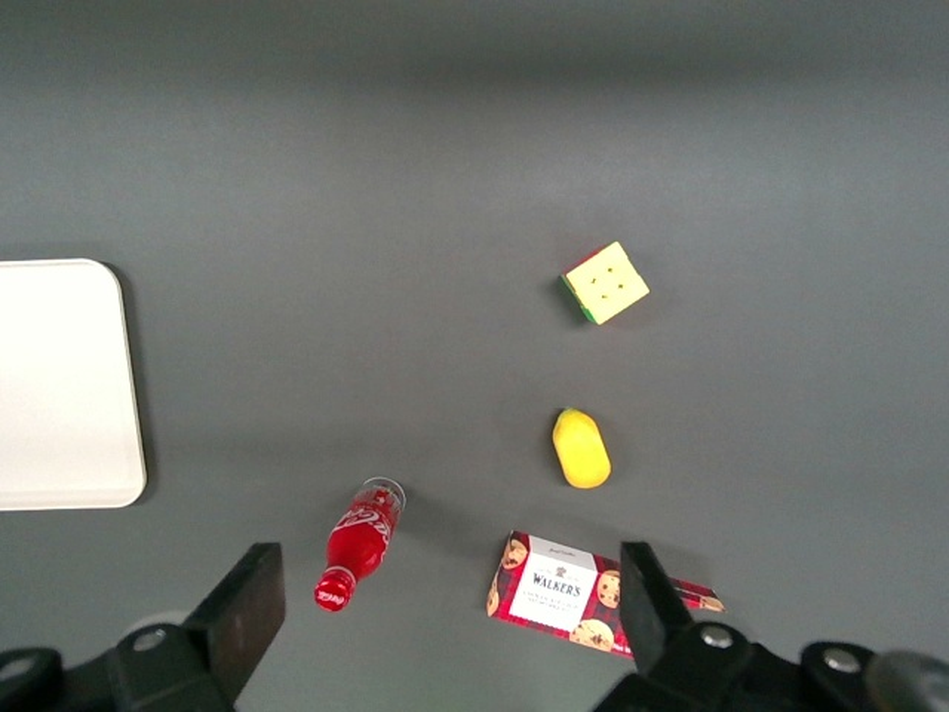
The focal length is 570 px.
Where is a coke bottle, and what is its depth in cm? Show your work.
Location: (356, 546)
Edge pixels: (331, 531), (383, 557)
Size in the image = √((383 - 331)² + (557 - 531)²) = 58 px
Real size ≈ 5.3 cm
Distance = focal length · real size / size in the image = 570 · 5.3 / 58 = 52.1 cm
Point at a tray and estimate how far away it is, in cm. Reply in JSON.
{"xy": [61, 386], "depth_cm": 60.4}
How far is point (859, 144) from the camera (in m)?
0.56
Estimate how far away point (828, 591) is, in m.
0.63
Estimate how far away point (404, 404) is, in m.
0.60
